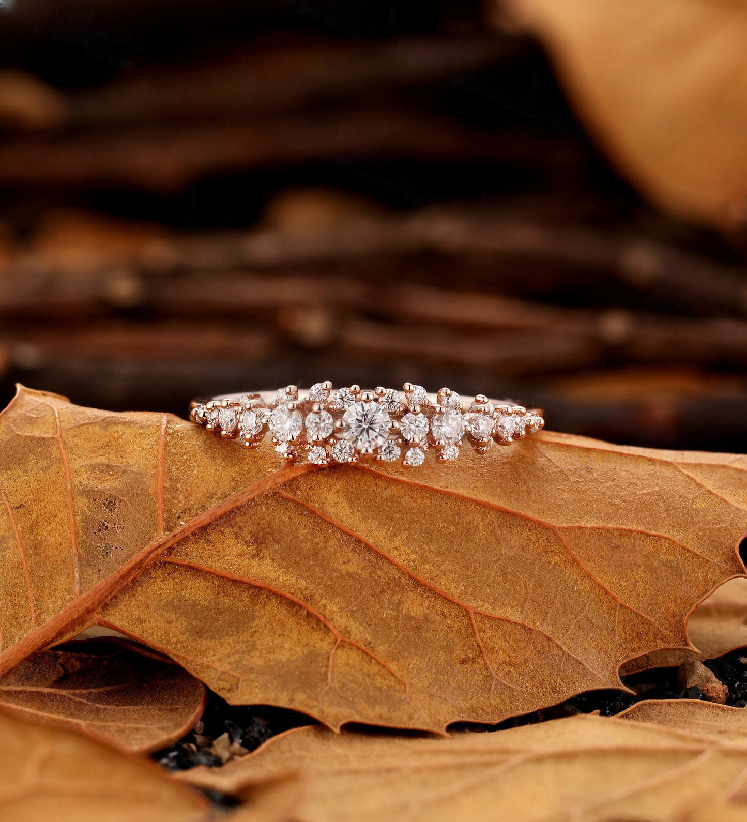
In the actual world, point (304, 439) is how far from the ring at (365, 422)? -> They're about 4 mm apart.
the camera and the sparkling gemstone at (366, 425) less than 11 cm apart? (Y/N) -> Y
